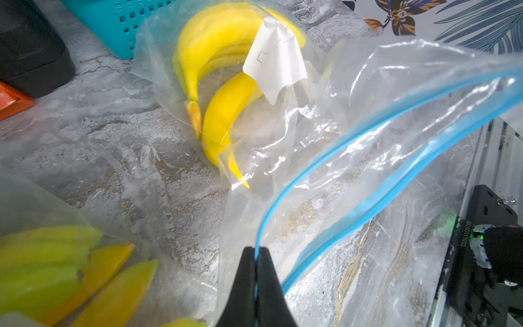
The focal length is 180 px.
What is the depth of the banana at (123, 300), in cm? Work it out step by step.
Real span: about 2.9 cm
Opposite edges: (106, 286), (134, 310)
Span in the image = sqrt((134 - 106)^2 + (310 - 286)^2) = 37 px
Distance = focal length * real span / span in the image = 180 * 2.9 / 37 = 14.1 cm
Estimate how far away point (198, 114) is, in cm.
20.5
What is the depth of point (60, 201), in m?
0.171
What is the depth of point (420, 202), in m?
0.271
